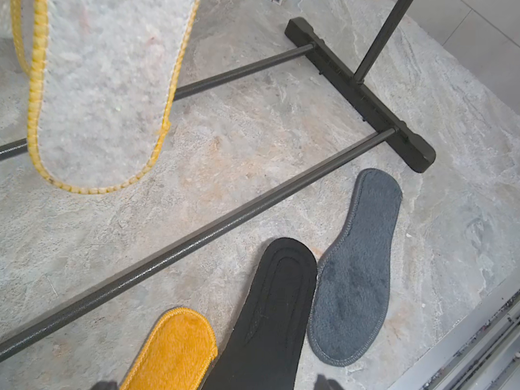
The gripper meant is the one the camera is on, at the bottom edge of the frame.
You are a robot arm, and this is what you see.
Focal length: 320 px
Lining my fingers up with the fuzzy mustard insole located at (178, 352) takes a sideways move of thirty-five millimetres to the left.
The along-axis distance from the fingertips to the fuzzy mustard insole located at (178, 352) works out to one hundred thirty-eight millimetres.
